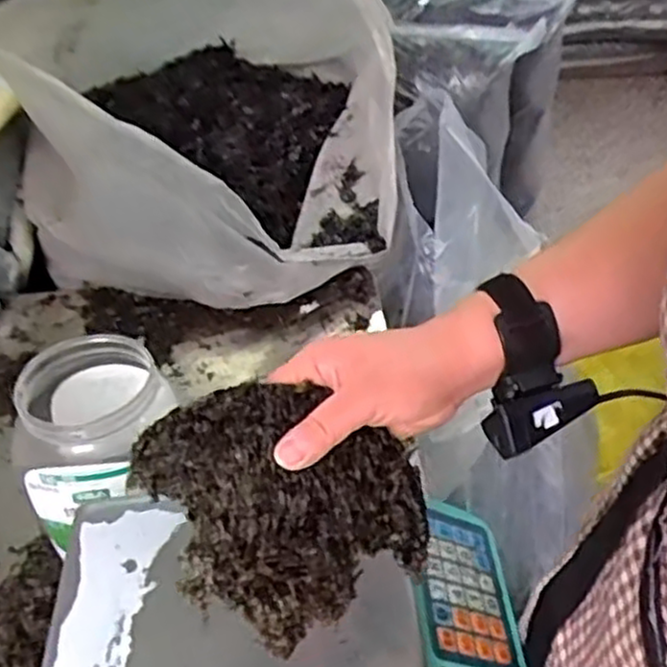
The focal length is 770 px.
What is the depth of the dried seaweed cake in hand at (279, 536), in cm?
42.4
